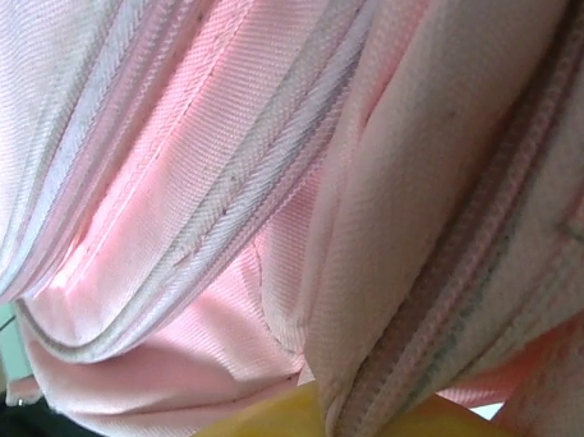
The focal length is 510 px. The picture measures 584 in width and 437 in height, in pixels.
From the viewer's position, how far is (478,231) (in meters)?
0.063

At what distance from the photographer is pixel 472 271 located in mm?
63

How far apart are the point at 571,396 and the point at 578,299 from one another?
0.045ft

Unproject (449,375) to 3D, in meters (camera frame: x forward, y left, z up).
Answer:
(0.067, -0.021, -0.021)

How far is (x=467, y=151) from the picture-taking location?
0.201 ft

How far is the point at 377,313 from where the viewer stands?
6.8cm

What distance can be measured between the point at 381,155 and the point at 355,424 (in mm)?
37

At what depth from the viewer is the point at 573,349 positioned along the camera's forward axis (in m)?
0.065

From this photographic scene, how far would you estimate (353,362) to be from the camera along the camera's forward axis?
7.0 cm

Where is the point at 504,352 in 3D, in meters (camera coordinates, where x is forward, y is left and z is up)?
(0.066, -0.029, -0.018)

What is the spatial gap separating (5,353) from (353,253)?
0.724 metres

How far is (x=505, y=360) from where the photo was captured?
67 millimetres

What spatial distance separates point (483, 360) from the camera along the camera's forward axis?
0.067 meters

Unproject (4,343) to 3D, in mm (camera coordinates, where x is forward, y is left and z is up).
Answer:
(665, 361, -157)

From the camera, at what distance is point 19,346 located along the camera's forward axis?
0.625 metres
